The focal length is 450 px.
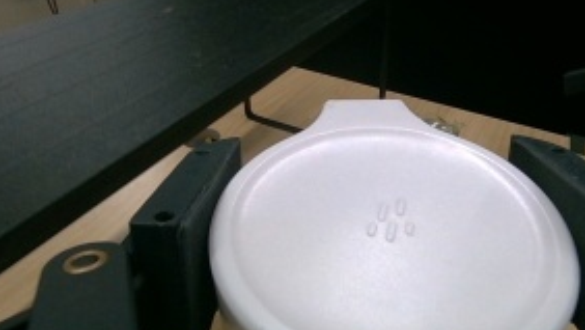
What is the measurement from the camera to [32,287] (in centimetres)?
46.1

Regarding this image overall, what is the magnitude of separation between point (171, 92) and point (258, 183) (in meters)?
0.206

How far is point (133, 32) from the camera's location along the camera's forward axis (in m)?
0.347

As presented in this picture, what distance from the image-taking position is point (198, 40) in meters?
0.335

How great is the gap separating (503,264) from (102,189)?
0.632 ft

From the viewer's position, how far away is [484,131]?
2.217 feet

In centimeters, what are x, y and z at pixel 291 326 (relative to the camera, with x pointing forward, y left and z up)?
(6.2, 0.0, -2.2)

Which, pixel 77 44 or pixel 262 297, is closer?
pixel 262 297

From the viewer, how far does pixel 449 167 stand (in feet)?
0.274

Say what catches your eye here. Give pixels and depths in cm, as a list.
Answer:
- white lid [391,245]: 7.2 cm

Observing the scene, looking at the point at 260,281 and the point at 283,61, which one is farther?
the point at 283,61

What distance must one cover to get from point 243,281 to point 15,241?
16.0cm

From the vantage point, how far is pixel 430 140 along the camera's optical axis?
8.9cm

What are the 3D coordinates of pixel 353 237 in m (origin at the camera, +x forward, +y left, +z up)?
(0.073, -0.010, -0.012)

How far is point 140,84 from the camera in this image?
0.921 feet

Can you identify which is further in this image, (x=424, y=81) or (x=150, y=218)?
(x=424, y=81)

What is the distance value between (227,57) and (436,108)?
0.513 metres

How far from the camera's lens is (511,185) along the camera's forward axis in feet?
0.261
